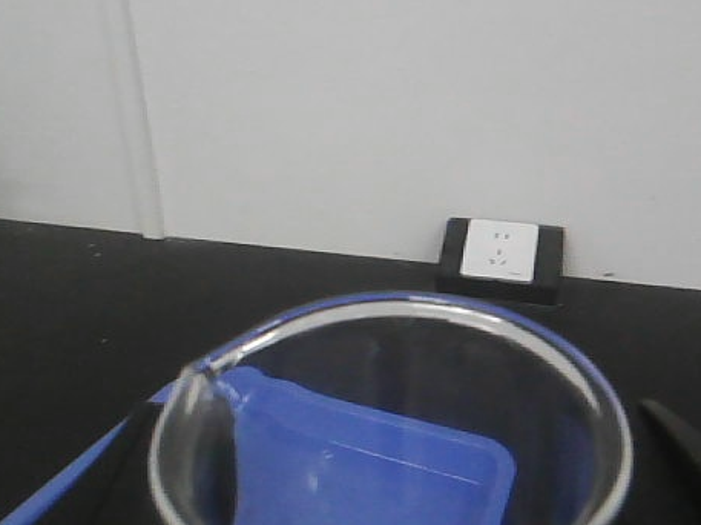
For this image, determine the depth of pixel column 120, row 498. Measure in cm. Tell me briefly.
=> Measured from the camera, pixel column 120, row 498 is 9.5 cm away.
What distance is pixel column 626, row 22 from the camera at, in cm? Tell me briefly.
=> Relative to the camera, pixel column 626, row 22 sits at a depth of 83.2 cm.
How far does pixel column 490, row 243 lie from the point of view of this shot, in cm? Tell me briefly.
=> Along the camera's viewing axis, pixel column 490, row 243 is 93.9 cm out.
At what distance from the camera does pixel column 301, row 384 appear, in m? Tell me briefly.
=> The estimated depth of pixel column 301, row 384 from the camera is 0.130 m.
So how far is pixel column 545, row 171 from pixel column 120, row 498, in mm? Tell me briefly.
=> Pixel column 545, row 171 and pixel column 120, row 498 are 883 mm apart.
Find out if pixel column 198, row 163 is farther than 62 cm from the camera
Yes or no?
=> Yes
